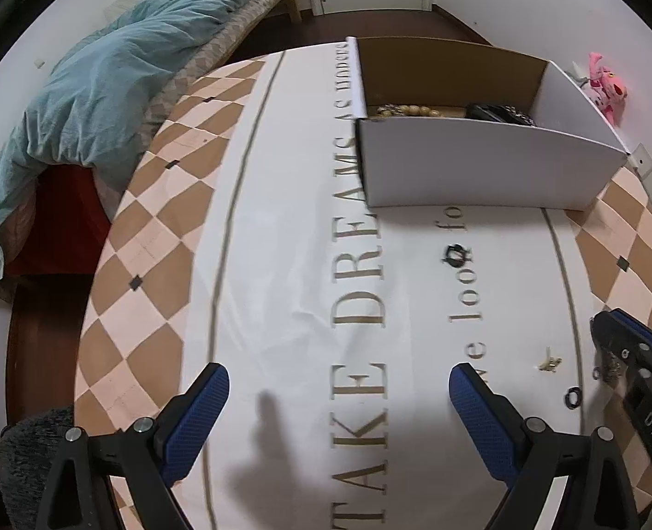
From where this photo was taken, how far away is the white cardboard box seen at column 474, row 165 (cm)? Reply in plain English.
I'd say 13.2 cm.
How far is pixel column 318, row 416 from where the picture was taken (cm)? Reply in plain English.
Pixel column 318, row 416 sits about 12.9 cm away.
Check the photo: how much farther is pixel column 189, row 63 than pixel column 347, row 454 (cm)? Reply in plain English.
By about 28.3 cm.
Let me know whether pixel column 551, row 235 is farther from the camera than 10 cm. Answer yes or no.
Yes.
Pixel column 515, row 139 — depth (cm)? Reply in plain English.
It's about 10.8 cm away.
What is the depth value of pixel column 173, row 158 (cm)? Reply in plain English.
That's 24.1 cm.
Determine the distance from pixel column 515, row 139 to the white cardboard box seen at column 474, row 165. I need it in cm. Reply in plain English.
It comes to 2.9 cm.
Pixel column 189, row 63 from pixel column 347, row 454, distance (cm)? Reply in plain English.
Around 62.9 cm, point to point.
